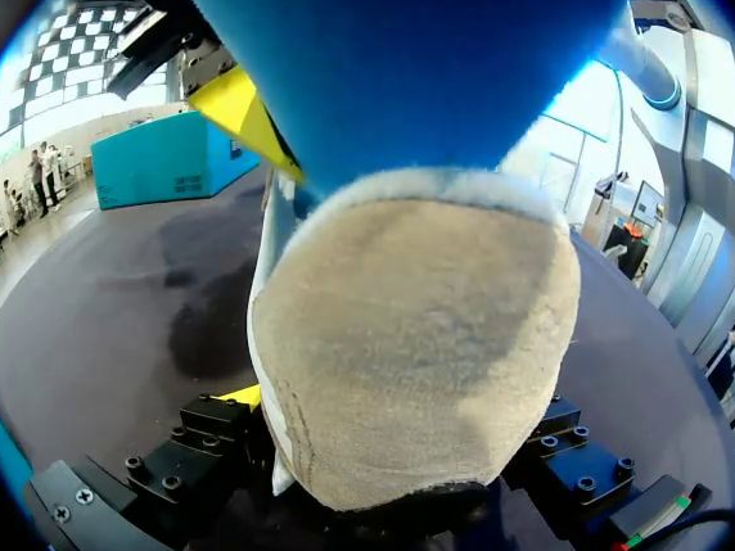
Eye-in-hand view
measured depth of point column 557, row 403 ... 6 cm
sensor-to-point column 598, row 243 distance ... 205 cm
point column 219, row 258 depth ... 22 cm
